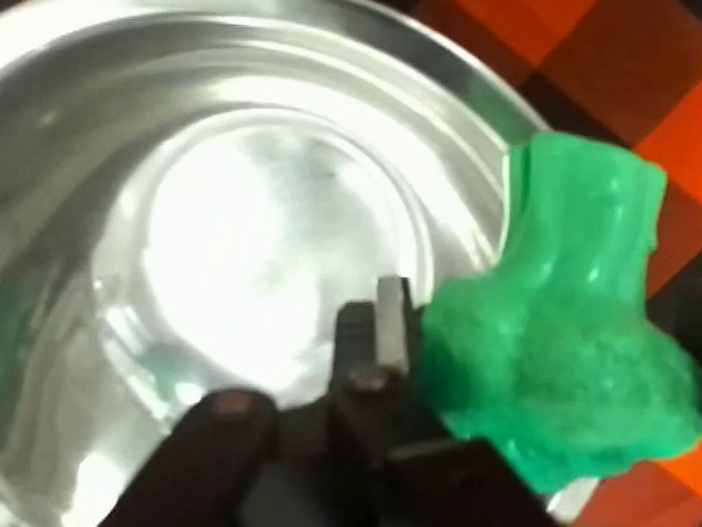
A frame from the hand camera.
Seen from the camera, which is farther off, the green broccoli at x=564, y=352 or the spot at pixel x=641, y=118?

The spot at pixel x=641, y=118.

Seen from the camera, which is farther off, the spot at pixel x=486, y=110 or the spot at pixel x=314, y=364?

The spot at pixel x=314, y=364.

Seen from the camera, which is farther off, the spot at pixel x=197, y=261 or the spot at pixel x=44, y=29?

The spot at pixel x=197, y=261.

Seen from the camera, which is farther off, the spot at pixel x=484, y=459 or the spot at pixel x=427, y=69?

The spot at pixel x=427, y=69.

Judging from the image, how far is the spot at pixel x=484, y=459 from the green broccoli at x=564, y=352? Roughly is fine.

4 centimeters.

